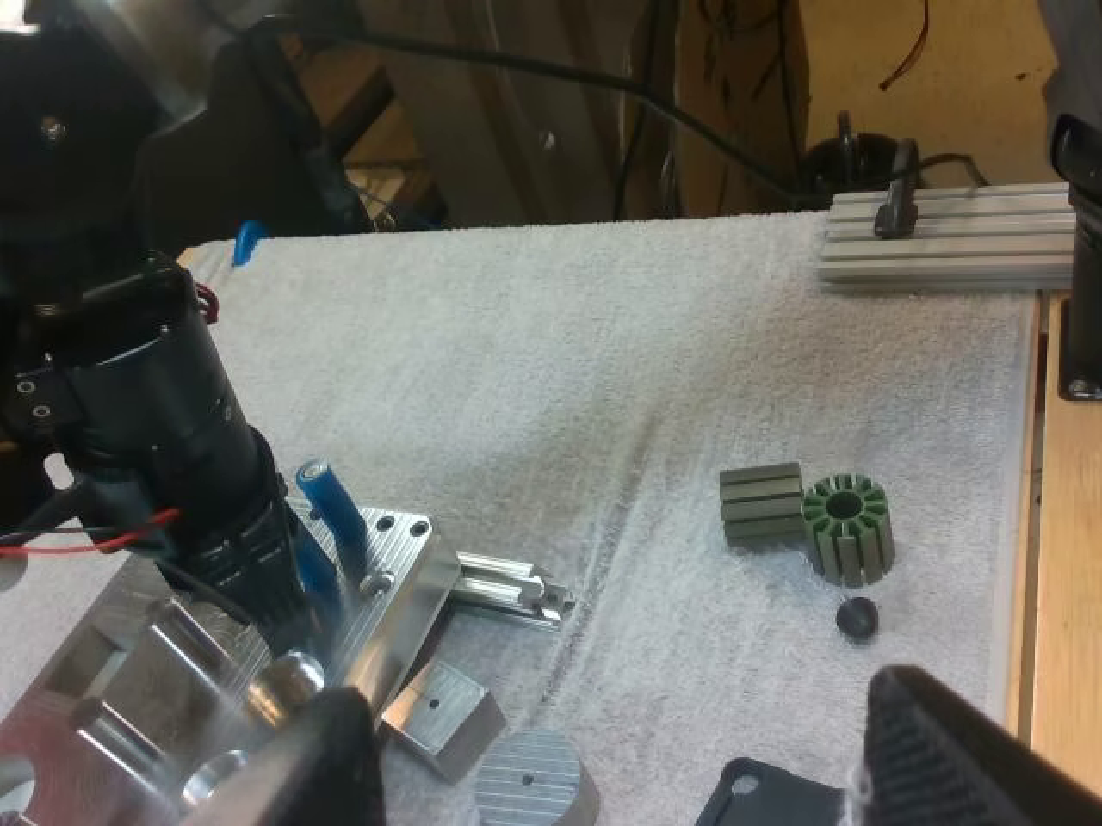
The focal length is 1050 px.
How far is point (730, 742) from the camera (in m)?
0.48
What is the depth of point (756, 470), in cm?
53.9
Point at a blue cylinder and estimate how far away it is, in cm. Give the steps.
Location: (315, 477)
Endpoints: (308, 461), (365, 569)
Size in the image = sqrt((365 - 308)**2 + (569 - 461)**2) = 122 px
Real size ~ 6.3 cm
Distance = focal length * real size / size in the image = 1050 * 6.3 / 122 = 54.2 cm
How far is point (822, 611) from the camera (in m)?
0.51
